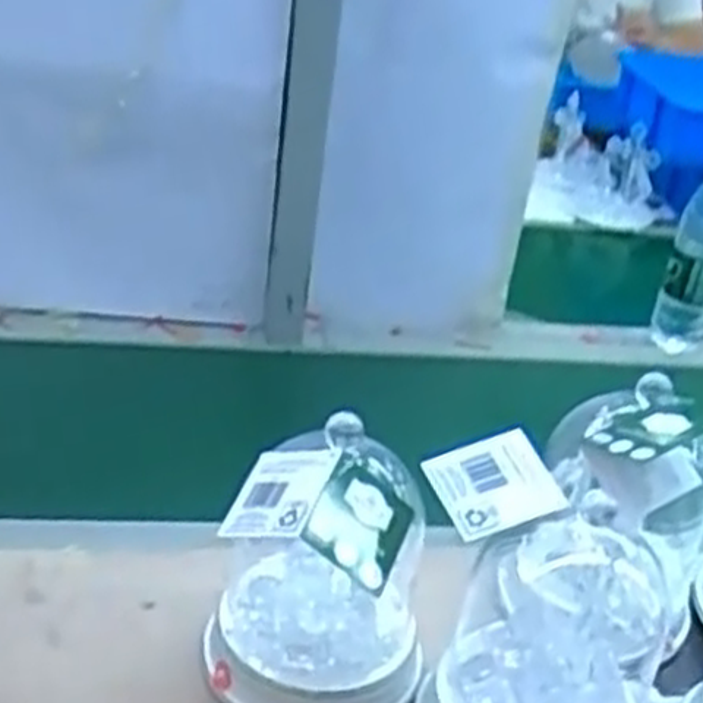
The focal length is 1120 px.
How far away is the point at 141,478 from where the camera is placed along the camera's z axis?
125.6 centimetres

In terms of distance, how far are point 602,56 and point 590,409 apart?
1.607 metres

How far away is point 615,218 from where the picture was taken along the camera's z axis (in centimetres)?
164.3

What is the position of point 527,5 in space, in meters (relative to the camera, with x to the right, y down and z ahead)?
(0.168, -0.329, 1.093)

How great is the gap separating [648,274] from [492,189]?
521 millimetres

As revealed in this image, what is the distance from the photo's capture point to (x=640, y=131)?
1624 mm

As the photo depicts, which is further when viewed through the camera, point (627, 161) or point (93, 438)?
point (627, 161)

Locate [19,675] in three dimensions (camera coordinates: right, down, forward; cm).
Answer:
(-23.1, 22.6, 76.3)

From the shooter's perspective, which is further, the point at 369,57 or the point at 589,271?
the point at 589,271

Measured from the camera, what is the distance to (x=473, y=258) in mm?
1266

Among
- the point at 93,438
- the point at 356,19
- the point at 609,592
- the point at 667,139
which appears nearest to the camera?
the point at 609,592

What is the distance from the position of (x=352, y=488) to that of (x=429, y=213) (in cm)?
58.1

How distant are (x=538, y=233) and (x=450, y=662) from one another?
989 millimetres

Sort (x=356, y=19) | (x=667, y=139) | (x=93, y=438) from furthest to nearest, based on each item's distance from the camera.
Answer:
1. (x=667, y=139)
2. (x=93, y=438)
3. (x=356, y=19)

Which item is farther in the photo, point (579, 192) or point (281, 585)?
point (579, 192)

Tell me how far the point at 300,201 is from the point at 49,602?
0.457 metres

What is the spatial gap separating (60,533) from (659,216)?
3.586 ft

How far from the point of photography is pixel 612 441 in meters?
0.741

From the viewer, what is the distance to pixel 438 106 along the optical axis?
1105 millimetres

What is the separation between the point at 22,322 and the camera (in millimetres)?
1179

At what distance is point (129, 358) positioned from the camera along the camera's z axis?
1193mm

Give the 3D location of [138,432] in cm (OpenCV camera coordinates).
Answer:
(-23.7, 9.0, 123.6)

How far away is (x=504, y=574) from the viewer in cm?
76.1
